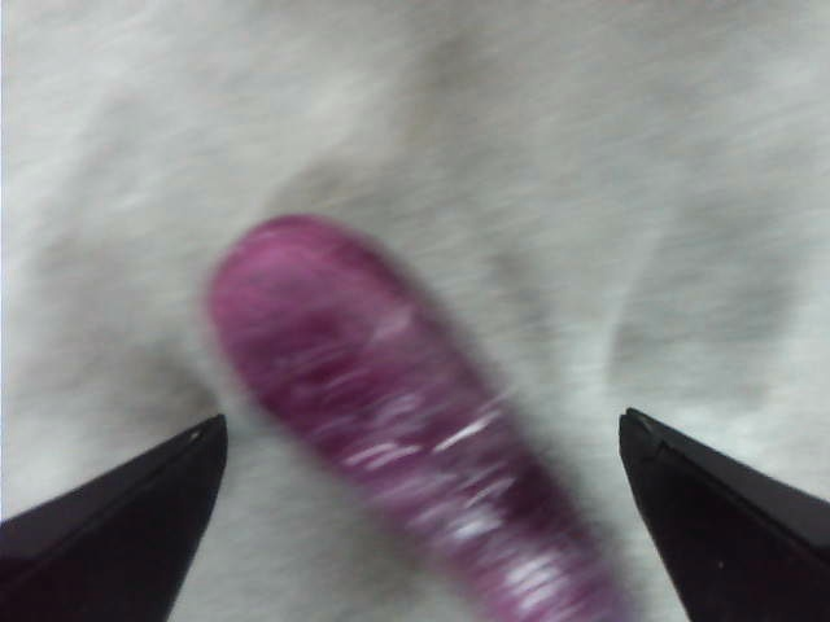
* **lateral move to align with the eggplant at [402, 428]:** left 4 mm
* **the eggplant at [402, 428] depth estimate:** 109 mm
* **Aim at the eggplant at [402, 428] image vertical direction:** up
